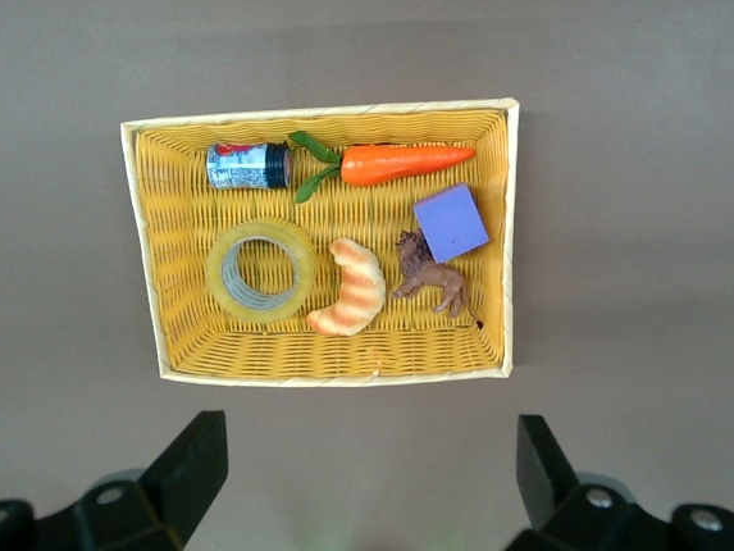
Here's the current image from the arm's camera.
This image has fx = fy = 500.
Q1. Viewing the camera frame through a mirror by mistake, on which side of the gripper would the tape seem to be, right or left?
A1. Right.

Q2. Pushing the tape leftward: does that bring it nearer the image centre?
A2. No.

